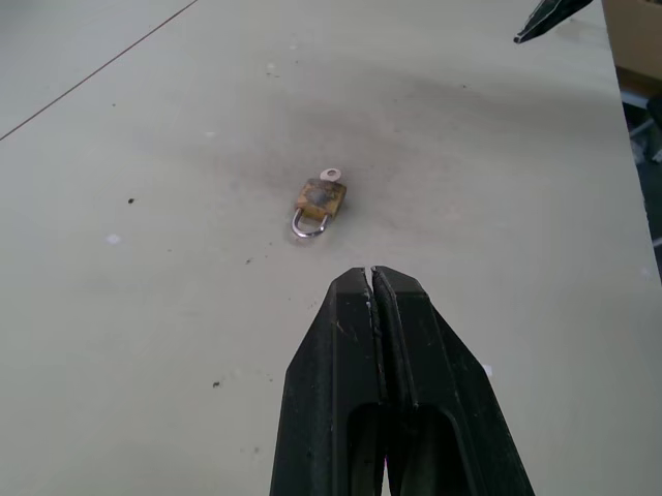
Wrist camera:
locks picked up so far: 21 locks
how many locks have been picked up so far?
21 locks
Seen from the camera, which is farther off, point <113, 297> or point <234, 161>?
Point <234, 161>.
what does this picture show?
a black gripper is over a pale, speckled surface with a small brass padlock lying on it, a key in its end.
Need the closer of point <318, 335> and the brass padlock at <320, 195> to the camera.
Point <318, 335>.
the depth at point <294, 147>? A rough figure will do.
26 centimeters.
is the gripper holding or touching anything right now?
no, nothing
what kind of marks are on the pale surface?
it has scattered dark specks, a few small white spots and some faint smudges.
